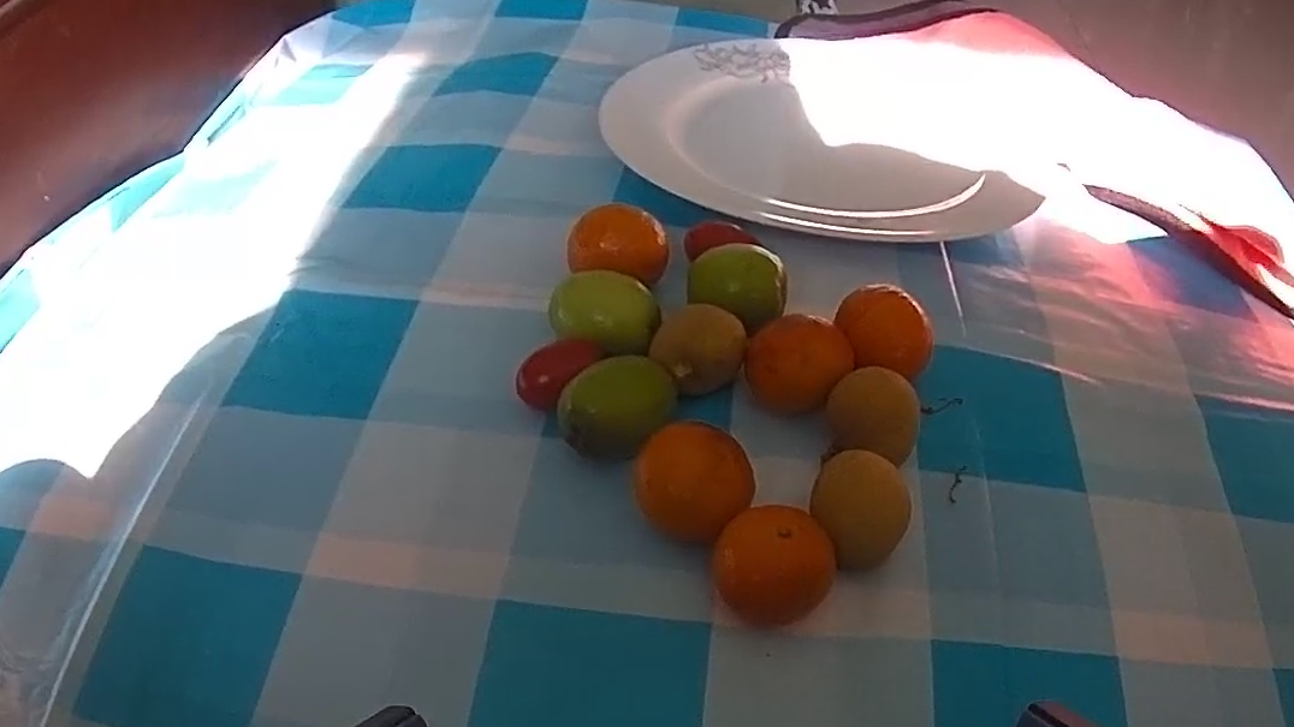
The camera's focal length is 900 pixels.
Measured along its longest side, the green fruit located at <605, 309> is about 3.5 centimeters.
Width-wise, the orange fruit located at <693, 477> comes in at 3.1 centimeters.
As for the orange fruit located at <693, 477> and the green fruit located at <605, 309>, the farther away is the green fruit.
